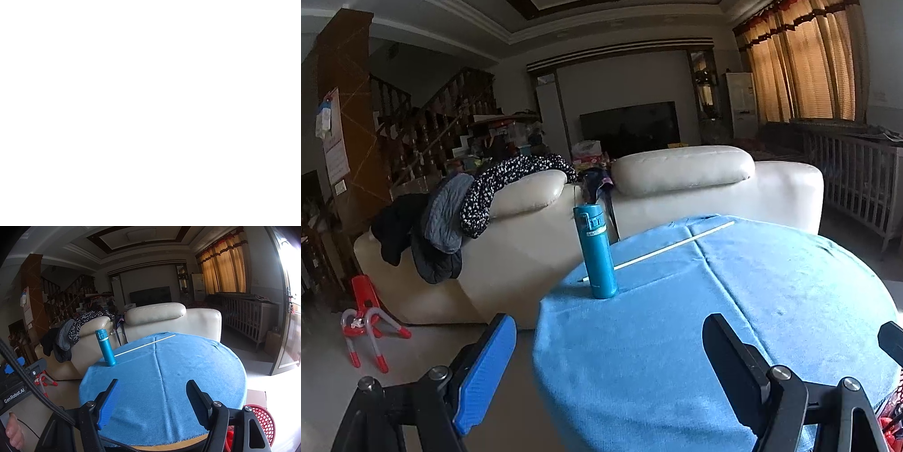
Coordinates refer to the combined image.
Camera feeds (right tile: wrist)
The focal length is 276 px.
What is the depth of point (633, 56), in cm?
393.4
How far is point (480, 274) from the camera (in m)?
1.107
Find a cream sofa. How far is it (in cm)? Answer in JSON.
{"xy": [652, 205], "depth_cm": 95.5}
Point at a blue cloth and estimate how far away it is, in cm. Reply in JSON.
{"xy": [667, 354], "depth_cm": 44.5}
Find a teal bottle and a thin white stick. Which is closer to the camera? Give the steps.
Teal bottle: at (596, 249), depth: about 57.5 cm
Thin white stick: at (675, 245), depth: about 81.3 cm
Depths: 57.5 < 81.3
Closer to the camera: teal bottle
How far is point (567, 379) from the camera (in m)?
0.426
